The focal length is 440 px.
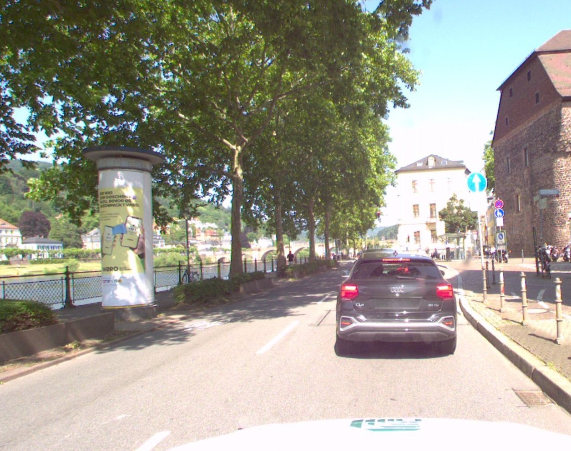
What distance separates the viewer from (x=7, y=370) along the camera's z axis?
7.36 meters

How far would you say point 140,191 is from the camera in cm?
1243

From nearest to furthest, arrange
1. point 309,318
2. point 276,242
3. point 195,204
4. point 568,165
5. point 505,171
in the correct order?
point 309,318 → point 195,204 → point 276,242 → point 568,165 → point 505,171

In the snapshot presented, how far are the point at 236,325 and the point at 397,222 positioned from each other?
6088 cm

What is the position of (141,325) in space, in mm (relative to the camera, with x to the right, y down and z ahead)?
(-3239, 2355, 11305)

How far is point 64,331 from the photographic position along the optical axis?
8.97 meters

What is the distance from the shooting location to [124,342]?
9.49 m

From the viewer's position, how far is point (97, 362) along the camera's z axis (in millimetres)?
7709

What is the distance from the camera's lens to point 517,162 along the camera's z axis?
45204 millimetres

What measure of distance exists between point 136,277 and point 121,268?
0.41 metres

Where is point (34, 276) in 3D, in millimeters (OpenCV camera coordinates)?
(-6828, 1484, 14254)

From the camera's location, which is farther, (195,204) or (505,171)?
(505,171)

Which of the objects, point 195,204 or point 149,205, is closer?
point 149,205

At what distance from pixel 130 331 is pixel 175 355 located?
123 inches

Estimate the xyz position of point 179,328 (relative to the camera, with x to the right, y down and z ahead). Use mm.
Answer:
(-2286, 2345, 10666)

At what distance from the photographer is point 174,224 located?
25.0 meters

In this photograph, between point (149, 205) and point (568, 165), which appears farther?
point (568, 165)

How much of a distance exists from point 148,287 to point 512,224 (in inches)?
1789

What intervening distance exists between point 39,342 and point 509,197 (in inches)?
1969

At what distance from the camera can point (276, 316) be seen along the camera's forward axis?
35.5 feet

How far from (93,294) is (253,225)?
1069 inches

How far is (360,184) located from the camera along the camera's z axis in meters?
36.2

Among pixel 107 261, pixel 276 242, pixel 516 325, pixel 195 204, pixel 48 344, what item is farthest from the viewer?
pixel 276 242
